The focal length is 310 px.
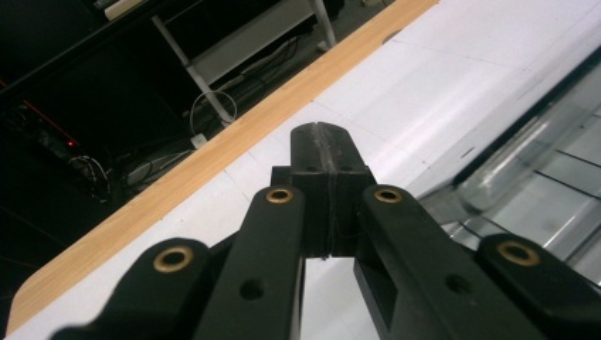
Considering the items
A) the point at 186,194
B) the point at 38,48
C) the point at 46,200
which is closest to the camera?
the point at 186,194

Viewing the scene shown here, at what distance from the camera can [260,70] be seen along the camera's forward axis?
1969mm

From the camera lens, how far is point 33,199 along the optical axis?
1.07m

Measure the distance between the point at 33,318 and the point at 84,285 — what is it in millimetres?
54

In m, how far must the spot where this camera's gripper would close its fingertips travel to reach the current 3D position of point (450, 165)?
0.15

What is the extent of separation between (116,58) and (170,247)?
59.67 inches

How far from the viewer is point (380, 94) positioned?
0.30 meters

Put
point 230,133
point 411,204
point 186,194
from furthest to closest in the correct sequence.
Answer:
point 230,133 → point 186,194 → point 411,204

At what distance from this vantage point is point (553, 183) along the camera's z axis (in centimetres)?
18.4

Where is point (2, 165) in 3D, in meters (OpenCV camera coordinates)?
(-0.999, -0.020, 1.022)

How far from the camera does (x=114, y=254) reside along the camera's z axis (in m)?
0.33

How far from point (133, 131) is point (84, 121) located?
0.24 metres

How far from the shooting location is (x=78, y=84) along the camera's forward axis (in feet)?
4.54

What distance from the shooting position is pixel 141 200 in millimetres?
377

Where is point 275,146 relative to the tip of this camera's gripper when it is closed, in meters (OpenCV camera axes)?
(-0.031, -0.020, 0.205)

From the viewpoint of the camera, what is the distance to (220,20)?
1.46 m

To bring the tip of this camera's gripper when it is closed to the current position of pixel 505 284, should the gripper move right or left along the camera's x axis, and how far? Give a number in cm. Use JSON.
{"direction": "right", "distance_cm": 3.3}

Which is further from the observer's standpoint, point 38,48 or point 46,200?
point 38,48

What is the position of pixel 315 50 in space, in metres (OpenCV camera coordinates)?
(0.085, -0.729, 1.856)

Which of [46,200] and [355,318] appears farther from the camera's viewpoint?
[46,200]

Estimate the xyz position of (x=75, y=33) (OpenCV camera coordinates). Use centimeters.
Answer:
(-86.9, -53.1, 117.6)

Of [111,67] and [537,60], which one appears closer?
[537,60]

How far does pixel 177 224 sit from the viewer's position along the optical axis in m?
0.29

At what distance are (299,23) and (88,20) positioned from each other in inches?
38.85

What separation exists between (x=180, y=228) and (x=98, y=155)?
1.67 meters

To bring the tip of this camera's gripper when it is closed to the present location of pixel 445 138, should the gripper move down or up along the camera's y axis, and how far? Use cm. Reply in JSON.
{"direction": "up", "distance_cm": 2.1}

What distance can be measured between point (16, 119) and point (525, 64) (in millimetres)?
1906
